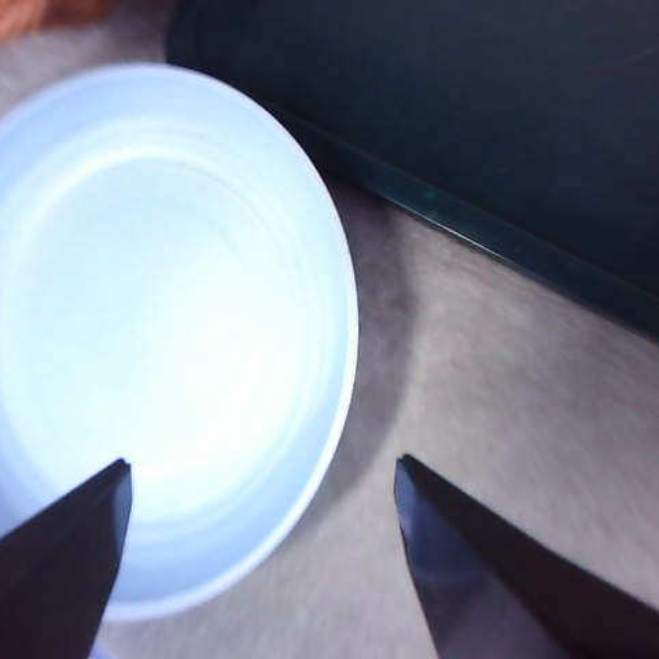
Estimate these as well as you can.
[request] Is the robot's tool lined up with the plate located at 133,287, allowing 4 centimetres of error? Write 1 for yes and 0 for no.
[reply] 0
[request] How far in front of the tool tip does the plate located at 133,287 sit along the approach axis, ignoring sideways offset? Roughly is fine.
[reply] 14 centimetres.
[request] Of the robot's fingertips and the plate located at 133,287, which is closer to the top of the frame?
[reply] The plate located at 133,287.
